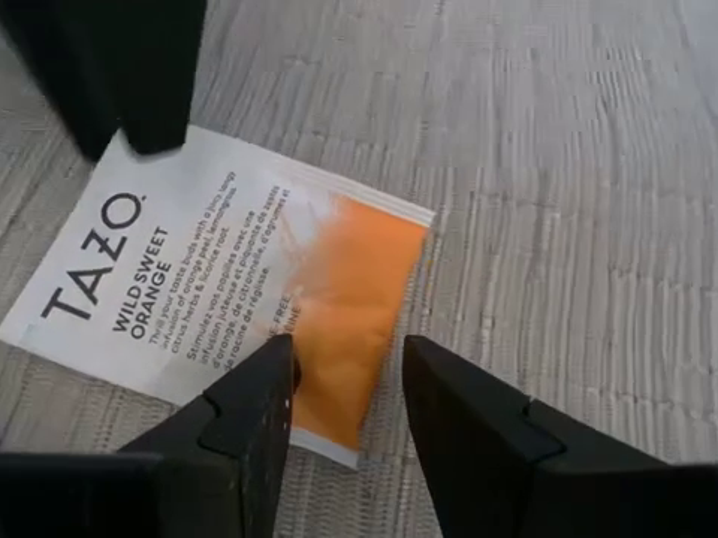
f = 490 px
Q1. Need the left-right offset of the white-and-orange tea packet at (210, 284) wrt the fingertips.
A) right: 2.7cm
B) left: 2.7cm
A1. B

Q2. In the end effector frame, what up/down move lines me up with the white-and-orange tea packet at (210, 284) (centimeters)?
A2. Up: 1.8cm

